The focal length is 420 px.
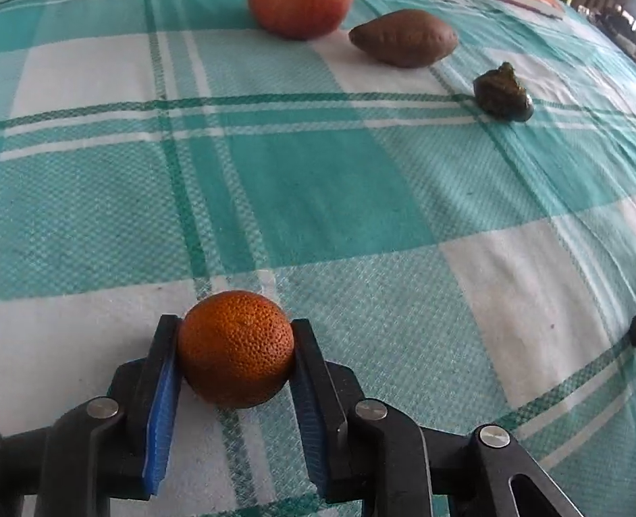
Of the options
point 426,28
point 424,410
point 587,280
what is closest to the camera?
point 424,410

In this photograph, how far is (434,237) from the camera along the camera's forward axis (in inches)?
6.86

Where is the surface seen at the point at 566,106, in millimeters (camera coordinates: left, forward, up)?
(-223, 299, 121)

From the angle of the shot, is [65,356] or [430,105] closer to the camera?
[65,356]

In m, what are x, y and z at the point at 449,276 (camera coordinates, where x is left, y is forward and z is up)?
(-0.054, 0.165, -0.008)

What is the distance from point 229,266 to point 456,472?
10.0 centimetres

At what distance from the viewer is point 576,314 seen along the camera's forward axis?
0.563ft

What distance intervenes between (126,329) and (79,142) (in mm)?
92

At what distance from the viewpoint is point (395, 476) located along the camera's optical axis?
64 mm

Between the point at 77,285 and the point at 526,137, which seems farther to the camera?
the point at 526,137

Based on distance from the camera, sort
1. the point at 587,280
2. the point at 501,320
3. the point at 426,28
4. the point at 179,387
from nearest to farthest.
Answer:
the point at 179,387 < the point at 501,320 < the point at 587,280 < the point at 426,28

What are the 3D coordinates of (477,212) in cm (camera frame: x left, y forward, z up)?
(-7.7, 18.9, 2.0)

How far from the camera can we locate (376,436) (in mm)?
74

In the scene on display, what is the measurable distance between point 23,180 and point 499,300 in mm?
204

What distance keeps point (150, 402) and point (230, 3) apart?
0.913 ft

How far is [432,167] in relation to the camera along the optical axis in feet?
0.65

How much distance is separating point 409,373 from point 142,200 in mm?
116

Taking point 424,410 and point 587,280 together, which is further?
point 587,280

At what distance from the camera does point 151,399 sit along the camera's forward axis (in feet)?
0.25

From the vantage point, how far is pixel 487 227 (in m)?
0.19

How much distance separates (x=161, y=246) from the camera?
13.9 cm

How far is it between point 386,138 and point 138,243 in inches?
5.11

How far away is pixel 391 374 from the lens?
5.37 inches
